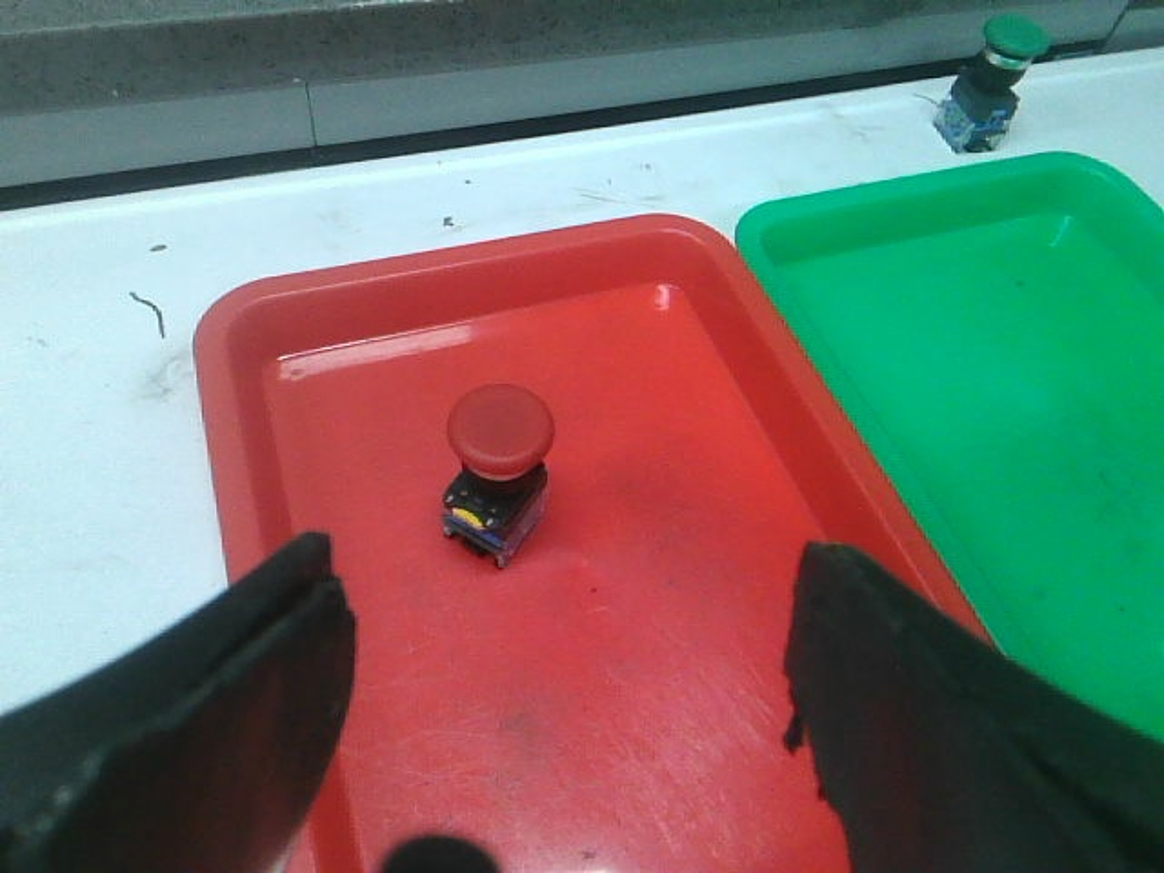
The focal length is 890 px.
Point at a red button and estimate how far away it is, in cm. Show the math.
Pixel: (499, 426)
Endpoints: (460, 457), (542, 402)
Span in pixels = sqrt((542 - 460)^2 + (457 - 402)^2) = 99 px
Real span ≈ 3.6 cm
Depth = focal length * real span / span in pixels = 890 * 3.6 / 99 = 32.4 cm
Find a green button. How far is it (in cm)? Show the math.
Pixel: (1012, 35)
Endpoints: (986, 36), (1048, 36)
Span in pixels = 1048 - 986 = 62 px
Real span ≈ 3.9 cm
Depth = focal length * real span / span in pixels = 890 * 3.9 / 62 = 56.0 cm
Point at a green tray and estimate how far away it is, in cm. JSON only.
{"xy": [975, 308], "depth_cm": 49.1}
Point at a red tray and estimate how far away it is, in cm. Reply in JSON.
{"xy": [571, 710], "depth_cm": 33.2}
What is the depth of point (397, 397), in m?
0.412
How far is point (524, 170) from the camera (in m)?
0.528
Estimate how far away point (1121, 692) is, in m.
0.360
